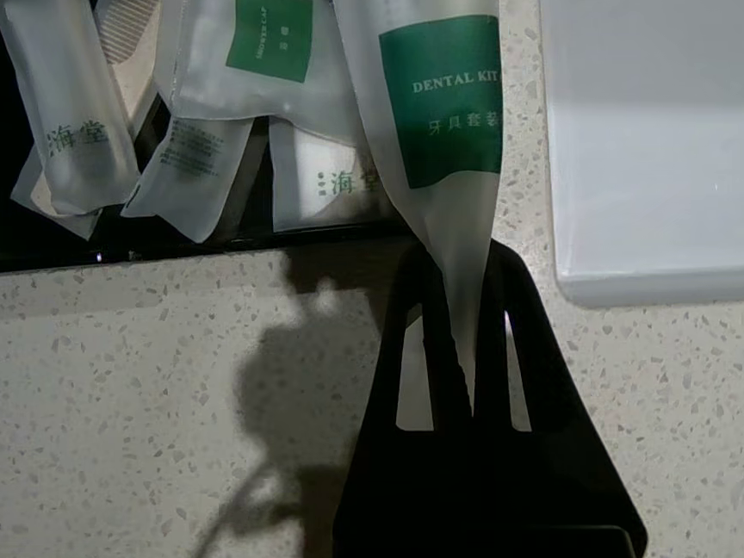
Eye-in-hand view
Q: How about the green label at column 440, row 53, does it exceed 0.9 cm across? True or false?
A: true
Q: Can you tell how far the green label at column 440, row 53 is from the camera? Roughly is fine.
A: ~0.10 m
